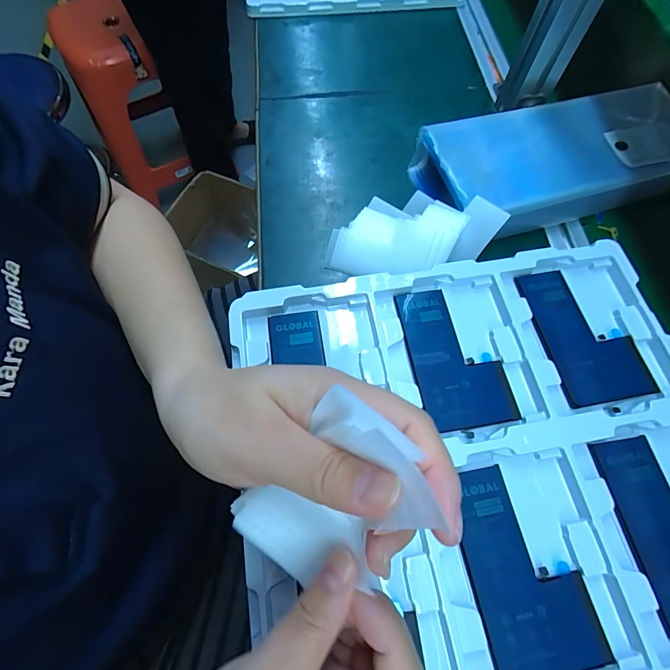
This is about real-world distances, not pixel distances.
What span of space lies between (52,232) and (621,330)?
38.6cm

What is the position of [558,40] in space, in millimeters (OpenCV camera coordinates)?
(227, -300, 368)

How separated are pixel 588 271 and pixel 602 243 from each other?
0.03 metres

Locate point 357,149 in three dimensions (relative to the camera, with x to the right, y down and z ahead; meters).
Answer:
(0.027, -0.220, 0.427)

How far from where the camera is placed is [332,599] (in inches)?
5.77

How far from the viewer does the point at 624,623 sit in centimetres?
20.5

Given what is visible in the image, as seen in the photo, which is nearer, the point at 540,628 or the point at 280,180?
the point at 540,628

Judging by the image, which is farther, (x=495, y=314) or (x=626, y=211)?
(x=626, y=211)

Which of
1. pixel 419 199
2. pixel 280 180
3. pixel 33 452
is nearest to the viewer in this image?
pixel 33 452

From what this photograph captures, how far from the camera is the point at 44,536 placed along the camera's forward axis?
16.5 cm

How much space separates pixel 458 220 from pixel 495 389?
162 millimetres

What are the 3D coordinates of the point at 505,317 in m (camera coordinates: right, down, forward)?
(0.131, -0.014, 0.277)

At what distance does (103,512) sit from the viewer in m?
0.19

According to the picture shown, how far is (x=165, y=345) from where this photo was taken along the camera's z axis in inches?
7.44

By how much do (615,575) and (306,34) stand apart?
69.4 cm

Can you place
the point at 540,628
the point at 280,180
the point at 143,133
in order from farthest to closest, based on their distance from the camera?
the point at 143,133 > the point at 280,180 > the point at 540,628

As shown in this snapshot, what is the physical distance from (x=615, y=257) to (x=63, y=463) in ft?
1.31

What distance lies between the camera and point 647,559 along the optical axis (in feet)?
0.71

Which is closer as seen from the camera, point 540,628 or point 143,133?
point 540,628

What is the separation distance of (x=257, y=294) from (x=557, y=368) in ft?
0.75

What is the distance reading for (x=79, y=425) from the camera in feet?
0.62

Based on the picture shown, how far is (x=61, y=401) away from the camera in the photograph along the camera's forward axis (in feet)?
0.59

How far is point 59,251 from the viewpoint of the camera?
0.671 ft
